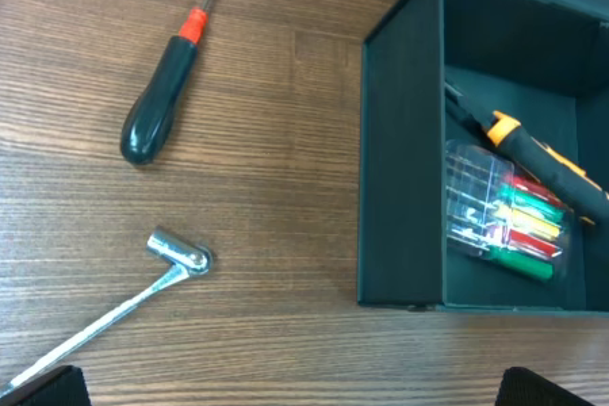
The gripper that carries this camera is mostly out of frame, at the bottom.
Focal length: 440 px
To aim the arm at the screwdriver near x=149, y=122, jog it 7.6 centimetres to the left and 2.4 centimetres up.
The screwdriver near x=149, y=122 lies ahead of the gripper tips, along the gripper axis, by 15.8 centimetres.
